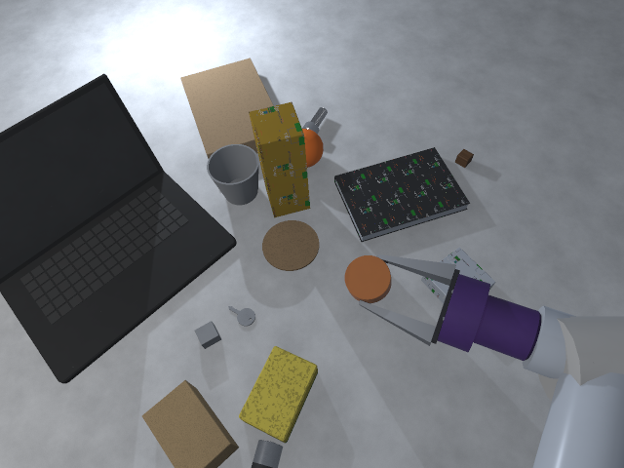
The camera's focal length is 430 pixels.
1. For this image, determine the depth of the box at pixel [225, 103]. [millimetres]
864
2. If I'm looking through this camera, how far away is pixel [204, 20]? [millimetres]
1074
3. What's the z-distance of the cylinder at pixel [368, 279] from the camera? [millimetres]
530
